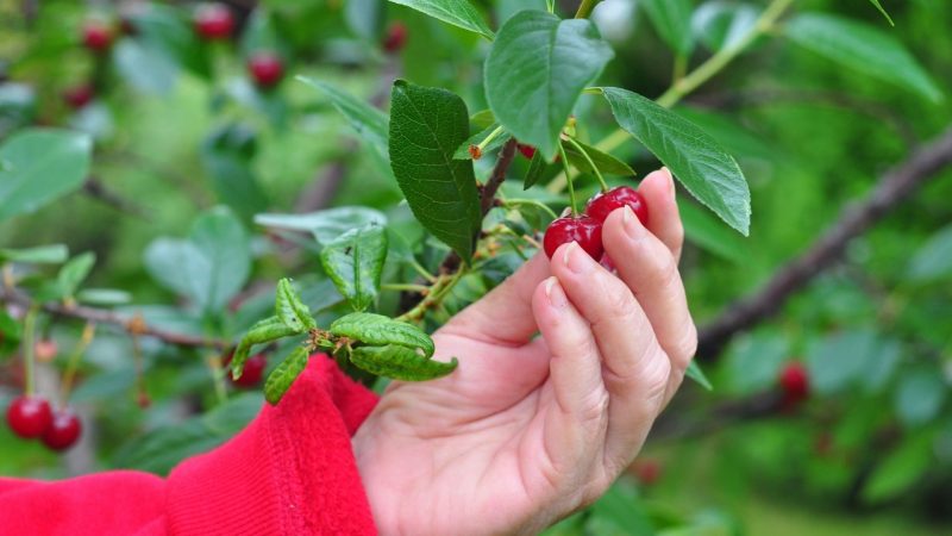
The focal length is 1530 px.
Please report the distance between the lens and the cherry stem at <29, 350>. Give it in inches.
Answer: 26.2 in.
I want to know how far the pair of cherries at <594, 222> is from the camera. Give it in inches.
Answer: 18.4 in.
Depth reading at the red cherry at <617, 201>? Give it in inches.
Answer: 18.3 in.
